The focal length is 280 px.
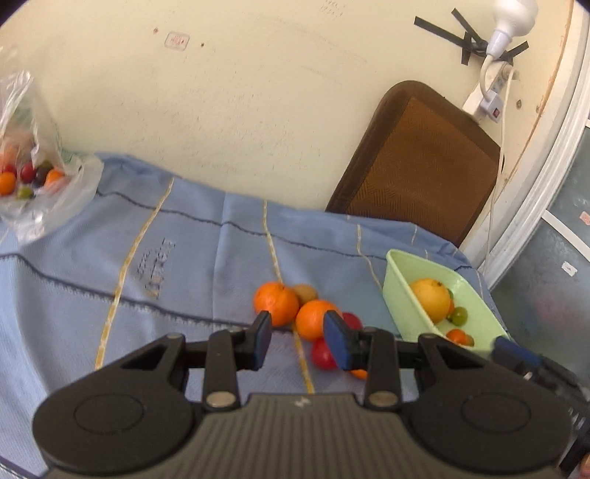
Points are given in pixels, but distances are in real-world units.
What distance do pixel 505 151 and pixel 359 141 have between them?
39.9cm

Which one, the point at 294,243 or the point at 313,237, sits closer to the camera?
the point at 294,243

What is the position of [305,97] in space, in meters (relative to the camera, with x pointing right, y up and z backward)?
(0.005, 0.231, -0.362)

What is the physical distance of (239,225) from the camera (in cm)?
35.8

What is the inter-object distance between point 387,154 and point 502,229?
41.0 cm

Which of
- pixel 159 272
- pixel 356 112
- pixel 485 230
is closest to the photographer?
pixel 159 272

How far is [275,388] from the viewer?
0.600 ft

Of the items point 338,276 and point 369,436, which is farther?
point 338,276

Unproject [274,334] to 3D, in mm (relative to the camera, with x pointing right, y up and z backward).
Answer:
(-23, -69, -227)

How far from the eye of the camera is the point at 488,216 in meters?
0.59

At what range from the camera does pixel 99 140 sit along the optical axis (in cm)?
31.6

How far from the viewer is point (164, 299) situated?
0.20m

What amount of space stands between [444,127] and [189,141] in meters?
0.42

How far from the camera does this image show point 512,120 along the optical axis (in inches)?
17.17

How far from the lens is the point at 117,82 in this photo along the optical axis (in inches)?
10.76

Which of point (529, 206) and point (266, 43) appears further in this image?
point (529, 206)

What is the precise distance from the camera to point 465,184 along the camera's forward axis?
49.4 cm

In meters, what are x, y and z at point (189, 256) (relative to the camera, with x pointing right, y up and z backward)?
(-0.113, -0.003, -0.263)

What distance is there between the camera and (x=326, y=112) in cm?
38.2

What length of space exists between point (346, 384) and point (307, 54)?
0.41 m

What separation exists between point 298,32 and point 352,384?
1.421 ft

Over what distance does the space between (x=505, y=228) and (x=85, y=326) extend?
31.77 inches

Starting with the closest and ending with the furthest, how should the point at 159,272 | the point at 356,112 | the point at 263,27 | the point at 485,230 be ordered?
the point at 159,272 → the point at 263,27 → the point at 356,112 → the point at 485,230
